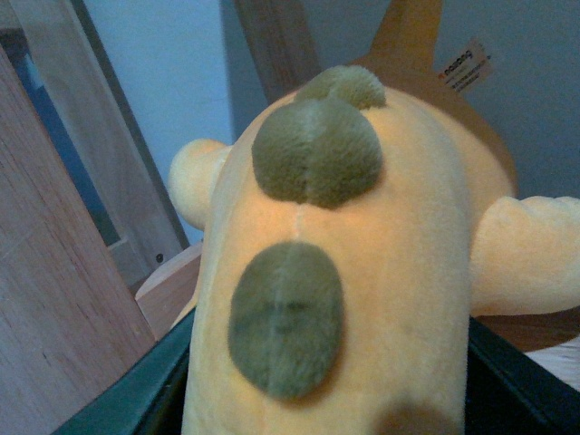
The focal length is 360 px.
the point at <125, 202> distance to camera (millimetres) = 452
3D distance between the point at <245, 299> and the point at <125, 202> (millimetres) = 441
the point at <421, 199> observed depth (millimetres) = 71
